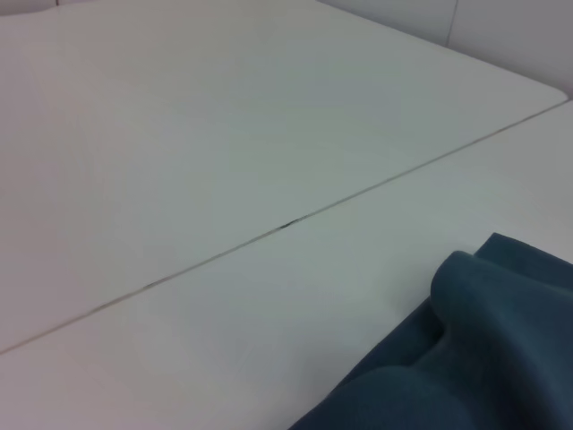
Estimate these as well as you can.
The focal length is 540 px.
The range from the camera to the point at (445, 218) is 41cm.
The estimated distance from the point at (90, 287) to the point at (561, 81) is 62cm.
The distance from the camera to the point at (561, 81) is 68cm.
